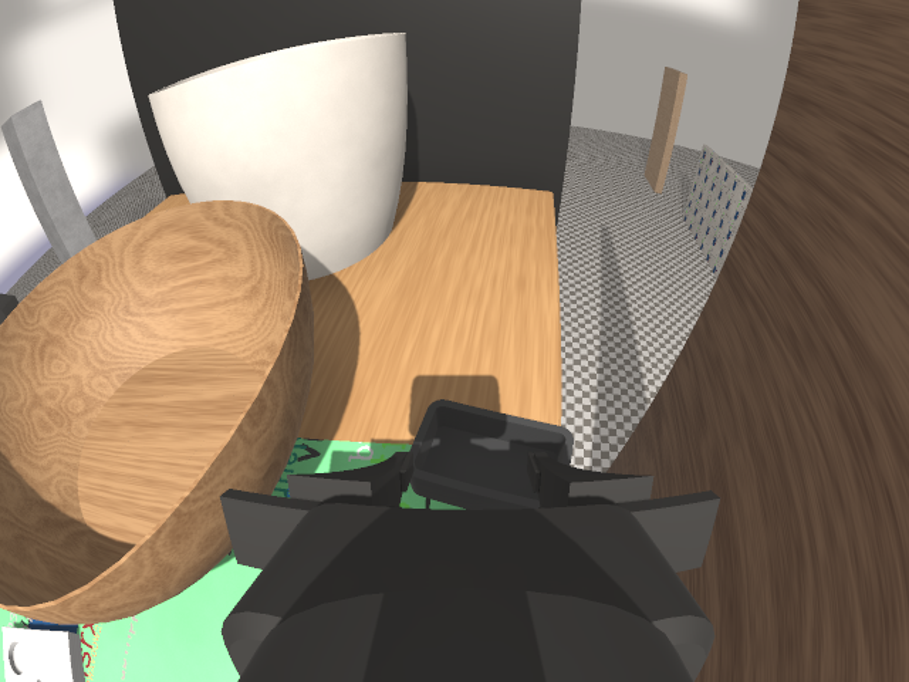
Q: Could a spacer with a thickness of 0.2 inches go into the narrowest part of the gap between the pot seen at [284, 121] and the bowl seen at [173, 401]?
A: Yes.
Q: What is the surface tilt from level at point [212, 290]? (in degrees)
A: 55°.
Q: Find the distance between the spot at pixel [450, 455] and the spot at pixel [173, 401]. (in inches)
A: 7.3 inches.
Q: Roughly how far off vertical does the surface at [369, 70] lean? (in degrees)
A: 1°.
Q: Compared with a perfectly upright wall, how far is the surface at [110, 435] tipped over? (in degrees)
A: 90°.
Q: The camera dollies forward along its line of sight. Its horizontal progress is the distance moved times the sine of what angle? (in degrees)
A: 44°.
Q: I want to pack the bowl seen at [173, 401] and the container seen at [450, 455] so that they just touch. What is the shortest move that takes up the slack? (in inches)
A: 1.9 inches.
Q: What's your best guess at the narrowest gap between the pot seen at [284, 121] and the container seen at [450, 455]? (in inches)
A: 6.1 inches.
